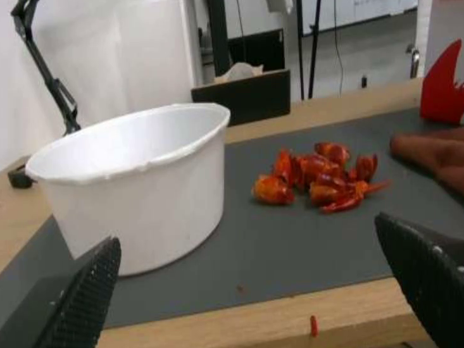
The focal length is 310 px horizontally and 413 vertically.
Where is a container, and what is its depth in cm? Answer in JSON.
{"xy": [137, 180], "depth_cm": 27.0}
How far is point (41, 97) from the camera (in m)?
0.78
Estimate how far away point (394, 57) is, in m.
2.36
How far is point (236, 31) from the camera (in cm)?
242.1
